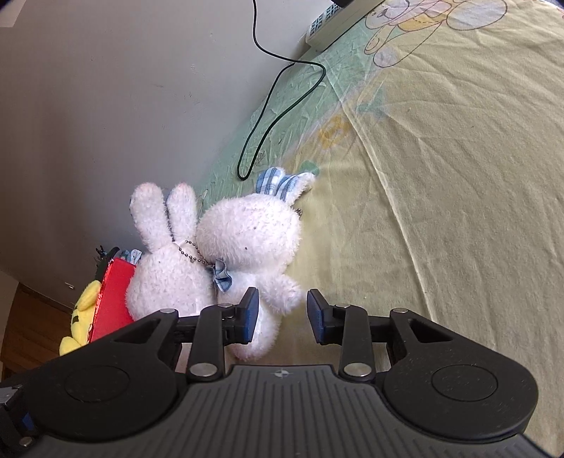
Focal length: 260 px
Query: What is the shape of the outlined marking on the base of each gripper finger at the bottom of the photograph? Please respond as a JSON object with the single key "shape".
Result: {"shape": "oval"}
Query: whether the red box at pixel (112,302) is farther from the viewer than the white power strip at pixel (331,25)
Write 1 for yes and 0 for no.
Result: 0
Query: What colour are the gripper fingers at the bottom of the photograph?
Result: The gripper fingers are black.
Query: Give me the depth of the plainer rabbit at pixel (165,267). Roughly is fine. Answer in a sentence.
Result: Its depth is about 17 cm.
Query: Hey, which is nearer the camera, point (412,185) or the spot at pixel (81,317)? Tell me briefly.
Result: Point (412,185), by the look of it.
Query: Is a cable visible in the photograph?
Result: Yes, one is visible.
